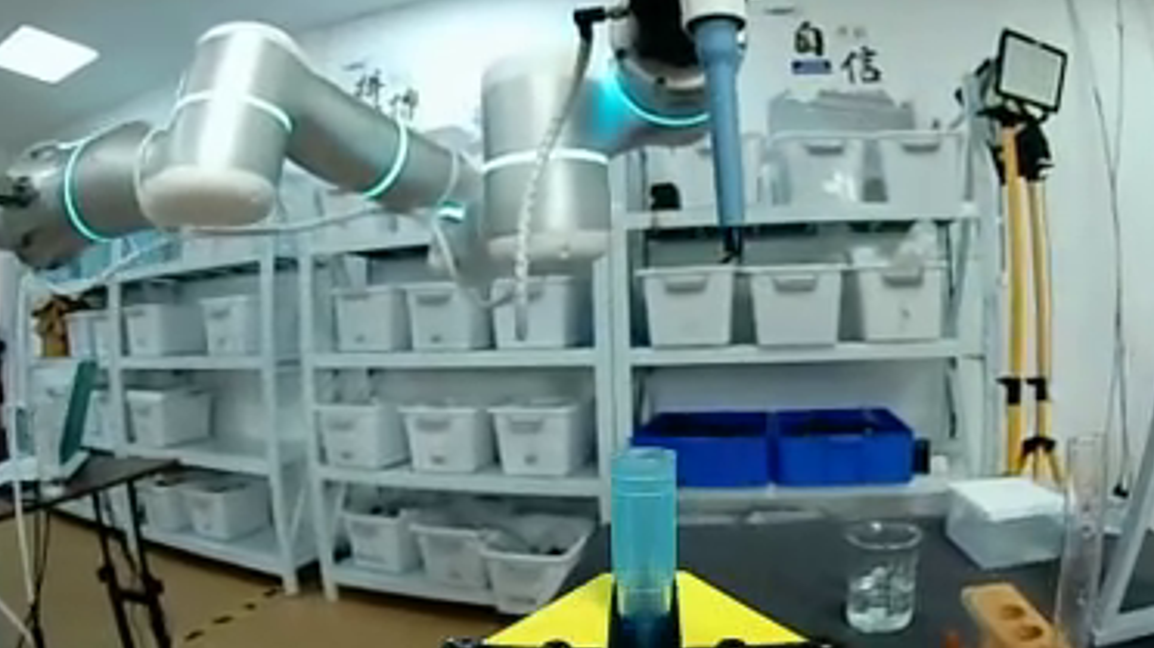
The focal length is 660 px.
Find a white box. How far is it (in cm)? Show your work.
Pixel: (798, 299)
Endpoints: (752, 305), (839, 305)
Apparent size = 839 − 752 = 87 px
Real size ≈ 25.4 cm
Depth = focal length × real size ÷ apparent size = 660 × 25.4 ÷ 87 = 192.7 cm
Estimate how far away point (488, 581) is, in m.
2.080
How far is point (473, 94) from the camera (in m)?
2.659
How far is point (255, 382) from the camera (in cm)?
278.9
